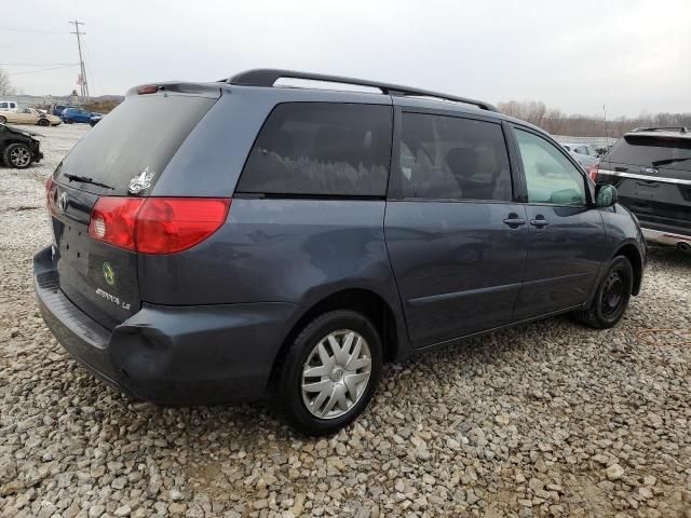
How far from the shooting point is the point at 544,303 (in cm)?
374

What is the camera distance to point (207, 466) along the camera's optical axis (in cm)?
241

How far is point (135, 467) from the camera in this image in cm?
235

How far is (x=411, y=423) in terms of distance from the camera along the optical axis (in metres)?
2.85

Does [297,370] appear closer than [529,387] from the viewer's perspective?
Yes

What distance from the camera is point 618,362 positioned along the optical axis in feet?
12.6

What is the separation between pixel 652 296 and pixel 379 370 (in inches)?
163

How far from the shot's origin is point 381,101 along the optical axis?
273 centimetres

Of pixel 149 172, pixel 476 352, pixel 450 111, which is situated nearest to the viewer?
pixel 149 172

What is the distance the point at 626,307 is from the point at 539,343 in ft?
4.07

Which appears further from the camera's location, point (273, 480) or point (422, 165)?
point (422, 165)

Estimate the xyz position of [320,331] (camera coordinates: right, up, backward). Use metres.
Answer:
(-0.12, -0.34, -2.43)

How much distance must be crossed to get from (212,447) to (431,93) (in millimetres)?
2350

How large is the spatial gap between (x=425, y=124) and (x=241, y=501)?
6.98ft

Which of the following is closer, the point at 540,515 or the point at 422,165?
the point at 540,515

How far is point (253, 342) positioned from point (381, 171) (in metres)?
1.08

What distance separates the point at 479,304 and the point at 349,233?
1.18m

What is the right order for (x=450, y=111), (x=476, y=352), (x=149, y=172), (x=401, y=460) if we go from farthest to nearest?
(x=476, y=352)
(x=450, y=111)
(x=401, y=460)
(x=149, y=172)

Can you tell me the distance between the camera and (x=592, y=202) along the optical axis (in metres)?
4.00

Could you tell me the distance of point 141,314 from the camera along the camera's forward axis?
2061 millimetres

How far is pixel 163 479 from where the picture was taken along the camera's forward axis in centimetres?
229

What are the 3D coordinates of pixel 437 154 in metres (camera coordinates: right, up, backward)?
(0.53, 0.60, -2.95)

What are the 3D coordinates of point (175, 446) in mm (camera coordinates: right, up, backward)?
(-830, -914, -2518)
